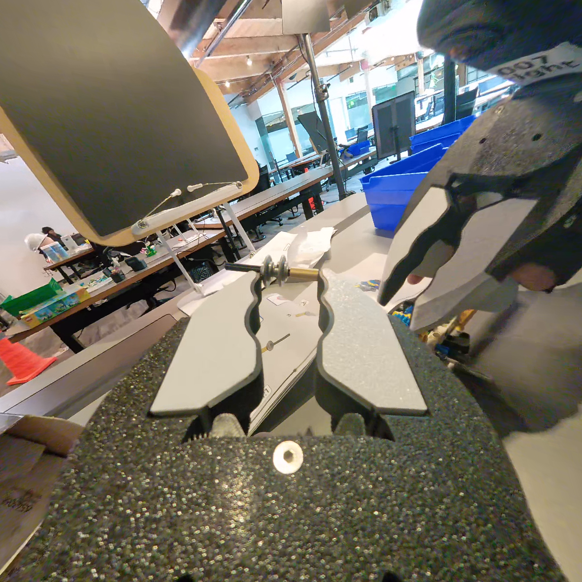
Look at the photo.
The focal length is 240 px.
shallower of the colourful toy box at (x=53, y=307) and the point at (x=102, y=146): the point at (x=102, y=146)
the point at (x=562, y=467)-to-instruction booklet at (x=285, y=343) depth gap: 10cm
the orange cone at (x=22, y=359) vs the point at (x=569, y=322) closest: the point at (x=569, y=322)
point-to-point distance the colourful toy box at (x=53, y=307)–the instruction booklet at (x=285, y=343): 149cm
